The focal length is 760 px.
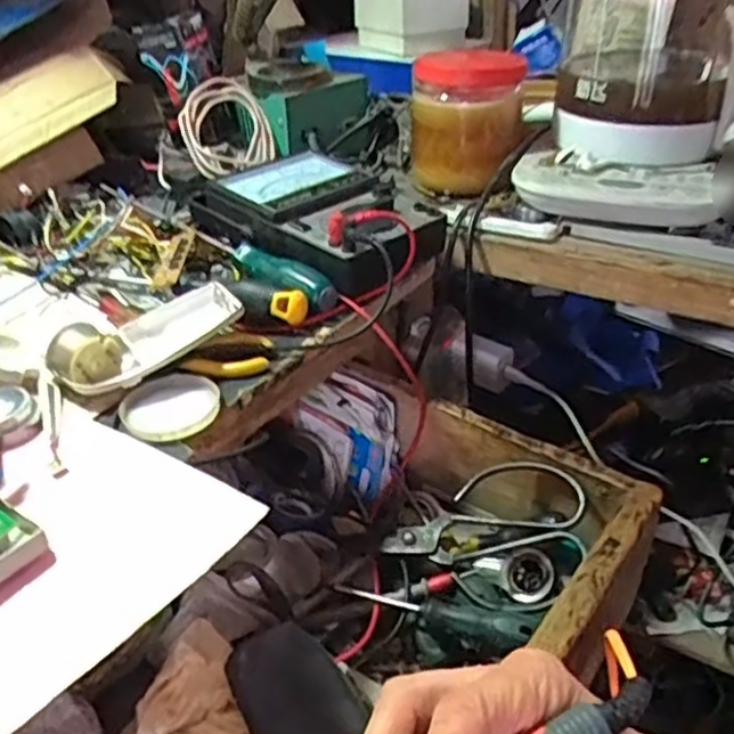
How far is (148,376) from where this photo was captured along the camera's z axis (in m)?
0.456

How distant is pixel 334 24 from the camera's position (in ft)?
3.309

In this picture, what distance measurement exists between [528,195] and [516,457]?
204mm

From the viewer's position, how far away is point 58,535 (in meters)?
0.364

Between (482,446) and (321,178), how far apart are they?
9.63 inches

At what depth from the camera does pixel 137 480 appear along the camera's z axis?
1.271ft

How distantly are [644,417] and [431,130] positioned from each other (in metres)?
0.448

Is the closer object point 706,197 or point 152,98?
point 706,197

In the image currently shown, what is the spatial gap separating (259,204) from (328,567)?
267mm

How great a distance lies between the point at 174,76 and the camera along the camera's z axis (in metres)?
0.686

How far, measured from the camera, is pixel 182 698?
43.0 cm

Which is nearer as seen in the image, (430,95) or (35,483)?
(35,483)

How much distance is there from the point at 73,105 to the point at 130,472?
0.398 metres

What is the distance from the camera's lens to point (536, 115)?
758 millimetres

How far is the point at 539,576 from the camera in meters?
0.523

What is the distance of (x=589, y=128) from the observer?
603 mm

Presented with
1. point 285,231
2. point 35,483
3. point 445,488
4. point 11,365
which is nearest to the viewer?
point 35,483

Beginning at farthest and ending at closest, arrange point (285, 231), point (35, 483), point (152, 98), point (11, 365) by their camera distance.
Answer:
point (152, 98)
point (285, 231)
point (11, 365)
point (35, 483)

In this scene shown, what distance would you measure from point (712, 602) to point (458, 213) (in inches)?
18.52

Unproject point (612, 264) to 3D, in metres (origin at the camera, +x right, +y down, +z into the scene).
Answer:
(0.181, -0.075, 0.560)

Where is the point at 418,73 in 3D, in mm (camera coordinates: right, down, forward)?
(43, -243, 628)

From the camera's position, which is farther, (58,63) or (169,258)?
(58,63)

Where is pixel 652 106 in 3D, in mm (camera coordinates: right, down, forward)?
(235, -215, 624)
